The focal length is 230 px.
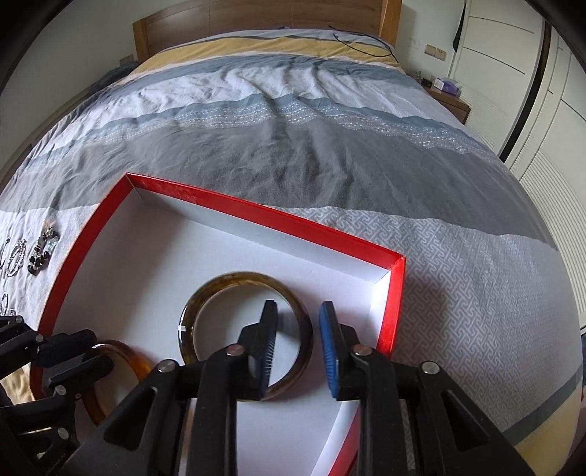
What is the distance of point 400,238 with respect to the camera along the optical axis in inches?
5.95

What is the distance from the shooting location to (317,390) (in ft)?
0.342

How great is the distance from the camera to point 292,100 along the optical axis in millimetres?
295

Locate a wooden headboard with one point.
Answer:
(256,18)

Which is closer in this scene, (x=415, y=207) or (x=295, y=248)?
(x=295, y=248)

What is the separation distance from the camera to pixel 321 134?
23.0 centimetres

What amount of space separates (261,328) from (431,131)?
368mm

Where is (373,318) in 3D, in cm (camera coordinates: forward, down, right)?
(11.9, 3.9, 4.2)

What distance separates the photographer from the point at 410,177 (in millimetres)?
197

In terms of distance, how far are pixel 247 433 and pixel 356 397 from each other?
0.074 metres

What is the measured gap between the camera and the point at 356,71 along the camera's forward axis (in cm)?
55.7

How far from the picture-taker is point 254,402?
0.328 feet

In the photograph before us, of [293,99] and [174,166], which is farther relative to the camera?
[293,99]

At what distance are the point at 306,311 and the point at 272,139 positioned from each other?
0.614ft

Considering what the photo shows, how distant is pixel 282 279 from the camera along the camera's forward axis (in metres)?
0.134

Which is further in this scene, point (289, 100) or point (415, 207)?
point (289, 100)

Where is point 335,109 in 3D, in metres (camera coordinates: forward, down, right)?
(0.286, -0.208, 0.055)

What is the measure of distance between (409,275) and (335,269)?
0.051 metres
